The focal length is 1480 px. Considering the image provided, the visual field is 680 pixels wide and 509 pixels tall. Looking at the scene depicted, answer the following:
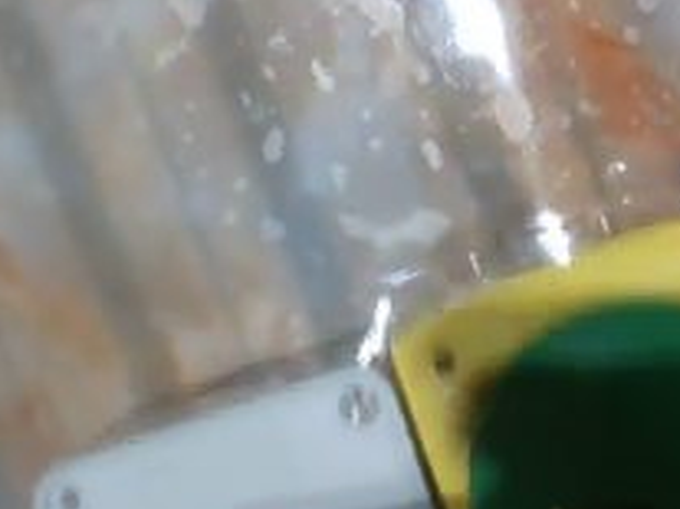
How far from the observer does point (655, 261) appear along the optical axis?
272 mm

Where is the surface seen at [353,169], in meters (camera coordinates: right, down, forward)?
(0.003, -0.020, 0.340)

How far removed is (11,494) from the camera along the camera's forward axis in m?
0.351

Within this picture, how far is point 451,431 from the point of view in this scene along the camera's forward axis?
0.276 m

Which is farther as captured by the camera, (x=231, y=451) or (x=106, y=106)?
(x=106, y=106)

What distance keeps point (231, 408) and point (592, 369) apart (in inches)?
2.68

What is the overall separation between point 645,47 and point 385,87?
59 millimetres

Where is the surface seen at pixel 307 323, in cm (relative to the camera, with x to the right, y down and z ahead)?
(-0.8, 1.6, 34.4)

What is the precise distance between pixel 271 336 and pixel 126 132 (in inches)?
2.28

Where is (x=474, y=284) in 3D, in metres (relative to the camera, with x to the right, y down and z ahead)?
(0.031, 0.007, 0.340)

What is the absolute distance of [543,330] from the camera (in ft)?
0.841

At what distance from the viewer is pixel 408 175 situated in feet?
1.114

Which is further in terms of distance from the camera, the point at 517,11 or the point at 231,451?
the point at 517,11

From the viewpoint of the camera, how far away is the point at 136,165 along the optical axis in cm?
34.4

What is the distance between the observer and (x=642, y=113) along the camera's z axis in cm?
33.5

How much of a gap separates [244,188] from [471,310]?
8.5 cm

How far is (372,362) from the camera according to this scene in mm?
279

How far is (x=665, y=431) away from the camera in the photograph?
0.255 metres

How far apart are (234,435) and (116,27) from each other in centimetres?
11.2

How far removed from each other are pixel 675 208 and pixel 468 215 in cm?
4.7
